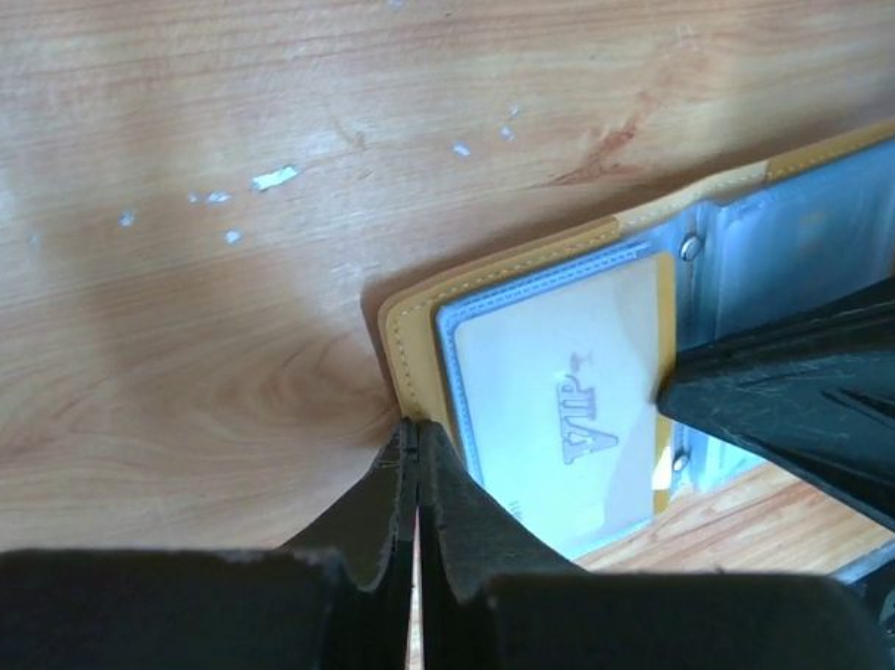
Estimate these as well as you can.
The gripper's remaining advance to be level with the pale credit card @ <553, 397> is 9 millimeters.
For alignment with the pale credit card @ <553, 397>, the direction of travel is right.
